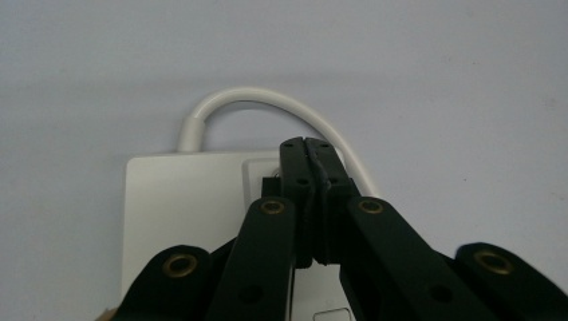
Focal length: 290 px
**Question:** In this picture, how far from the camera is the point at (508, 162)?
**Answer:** Roughly 17 cm from the viewpoint.

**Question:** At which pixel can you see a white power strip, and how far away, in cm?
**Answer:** (188, 216), 10 cm

